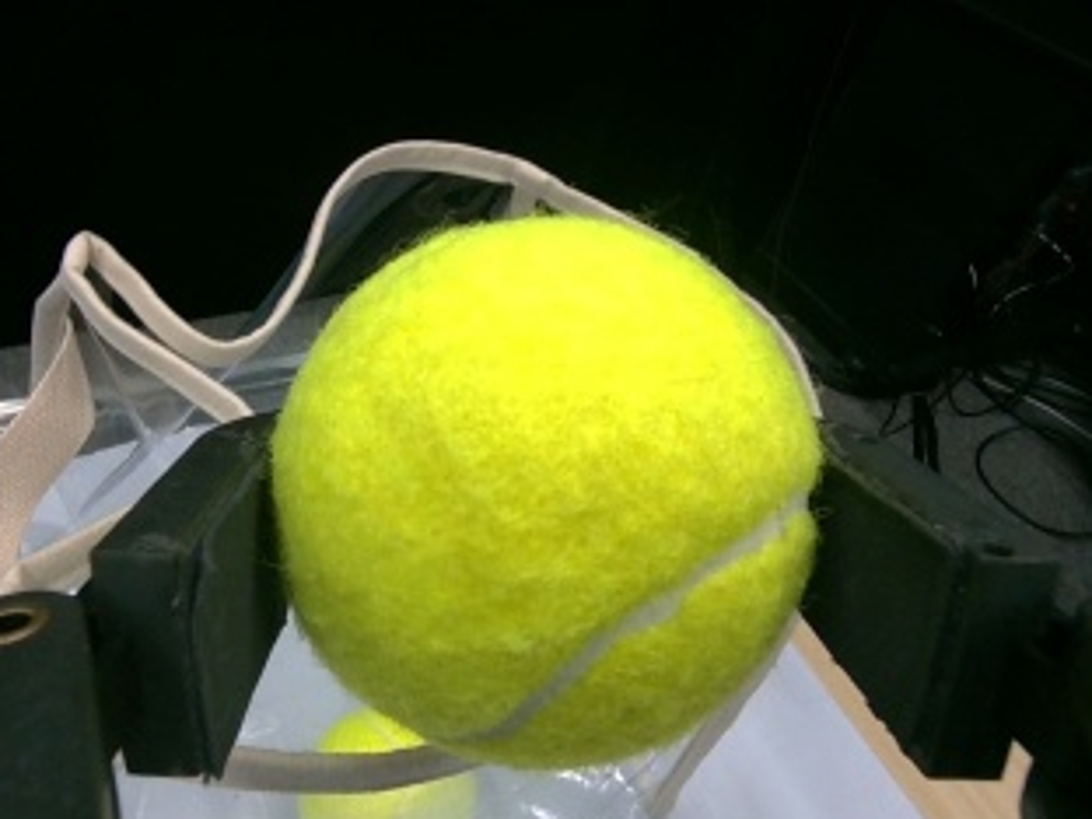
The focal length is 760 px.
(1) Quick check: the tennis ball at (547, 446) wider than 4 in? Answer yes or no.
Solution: No
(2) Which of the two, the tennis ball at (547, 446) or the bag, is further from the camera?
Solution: bag
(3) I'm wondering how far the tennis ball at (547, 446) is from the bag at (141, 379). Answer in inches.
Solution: 8.2
